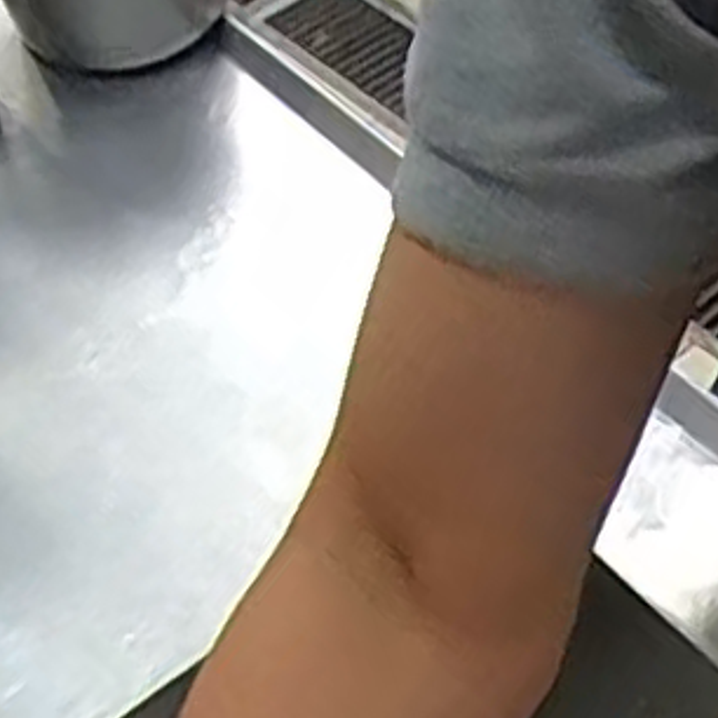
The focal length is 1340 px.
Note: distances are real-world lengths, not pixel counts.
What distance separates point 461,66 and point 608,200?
0.044m

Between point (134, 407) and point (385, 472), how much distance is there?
0.293 metres

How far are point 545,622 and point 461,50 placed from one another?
14.7 centimetres

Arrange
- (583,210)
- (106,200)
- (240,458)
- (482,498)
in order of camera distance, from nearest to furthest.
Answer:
(583,210) < (482,498) < (240,458) < (106,200)

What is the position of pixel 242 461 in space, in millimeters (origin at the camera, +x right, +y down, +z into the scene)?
(-52, 45, 596)

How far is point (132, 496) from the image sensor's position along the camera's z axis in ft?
1.905

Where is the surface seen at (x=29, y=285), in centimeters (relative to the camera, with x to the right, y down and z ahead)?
(-16.3, -3.7, 66.2)

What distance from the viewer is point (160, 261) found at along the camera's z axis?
0.669 m

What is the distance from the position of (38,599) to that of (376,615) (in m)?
0.251

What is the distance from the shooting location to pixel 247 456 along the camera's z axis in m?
0.596

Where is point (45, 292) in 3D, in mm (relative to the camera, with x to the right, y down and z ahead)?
(-155, -33, 659)

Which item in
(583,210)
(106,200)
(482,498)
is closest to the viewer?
(583,210)

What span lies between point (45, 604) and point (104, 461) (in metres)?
0.071

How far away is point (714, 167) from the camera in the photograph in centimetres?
29.0

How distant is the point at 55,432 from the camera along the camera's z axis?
1.954ft

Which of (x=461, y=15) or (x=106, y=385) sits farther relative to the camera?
(x=106, y=385)

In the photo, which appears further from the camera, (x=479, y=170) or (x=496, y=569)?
(x=496, y=569)

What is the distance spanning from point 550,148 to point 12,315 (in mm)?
419

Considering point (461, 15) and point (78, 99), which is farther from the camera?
point (78, 99)

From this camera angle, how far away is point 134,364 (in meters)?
0.620

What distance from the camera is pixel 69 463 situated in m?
0.586

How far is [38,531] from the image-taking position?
56.6 centimetres

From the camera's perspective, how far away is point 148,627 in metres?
0.544
